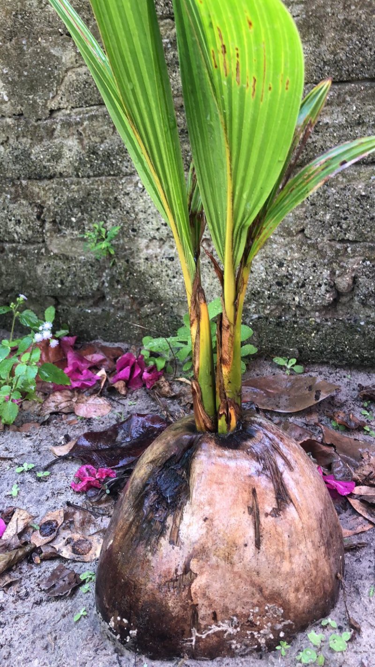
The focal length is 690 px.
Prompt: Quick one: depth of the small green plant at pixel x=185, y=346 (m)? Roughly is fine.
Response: Estimated at 0.86 m.

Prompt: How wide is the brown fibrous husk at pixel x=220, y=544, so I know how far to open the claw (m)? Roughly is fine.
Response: It measures about 0.21 m.

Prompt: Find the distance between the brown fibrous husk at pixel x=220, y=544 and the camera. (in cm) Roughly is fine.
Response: It's 54 cm away.

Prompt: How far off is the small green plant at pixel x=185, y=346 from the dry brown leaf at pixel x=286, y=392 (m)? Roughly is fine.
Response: Just about 0.14 m.

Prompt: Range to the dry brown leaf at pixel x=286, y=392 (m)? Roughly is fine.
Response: About 0.86 m.

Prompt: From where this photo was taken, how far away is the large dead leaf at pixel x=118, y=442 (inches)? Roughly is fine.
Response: Its depth is about 31 in.

